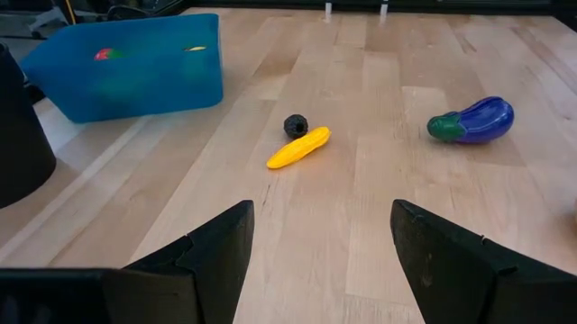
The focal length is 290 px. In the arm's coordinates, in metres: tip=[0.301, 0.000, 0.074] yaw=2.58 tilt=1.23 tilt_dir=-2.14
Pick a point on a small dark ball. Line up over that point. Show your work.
Small dark ball: pixel (295, 122)
Going straight down, the gripper lands at: (309, 312)
Offset right in the image ≈ -0.006 m
Offset up in the image ≈ 0.156 m
Image right, in the arm's axes = (cos(yaw), sin(yaw)) = (cos(2.58), sin(2.58)) = (-0.846, 0.533)
Image up, in the arm's axes = (-sin(yaw), cos(yaw)) = (-0.533, -0.846)
Move = offset right × image right + offset up × image up = -0.006 × (-0.846, 0.533) + 0.156 × (-0.533, -0.846) = (-0.078, -0.135) m
Goal = tip + move = (0.301, 0.000) + (-0.078, -0.135) = (0.223, -0.135) m
Length of the move = √((-0.078)² + (-0.135)²) = 0.156 m
Already lined up (within 0.02 m)? 0.156 ≥ 0.02, so no
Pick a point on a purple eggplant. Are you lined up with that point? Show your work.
Purple eggplant: pixel (475, 125)
Going straight down, the gripper lands at: (309, 312)
Offset right in the image ≈ 0.145 m
Offset up in the image ≈ 0.137 m
Image right, in the arm's axes = (cos(yaw), sin(yaw)) = (cos(2.58), sin(2.58)) = (-0.846, 0.533)
Image up, in the arm's axes = (-sin(yaw), cos(yaw)) = (-0.533, -0.846)
Move = offset right × image right + offset up × image up = 0.145 × (-0.846, 0.533) + 0.137 × (-0.533, -0.846) = (-0.196, -0.039) m
Goal = tip + move = (0.301, 0.000) + (-0.196, -0.039) = (0.105, -0.039) m
Length of the move = √((-0.196)² + (-0.039)²) = 0.200 m
Lined up (within 0.02 m)? 0.200 ≥ 0.02, so no
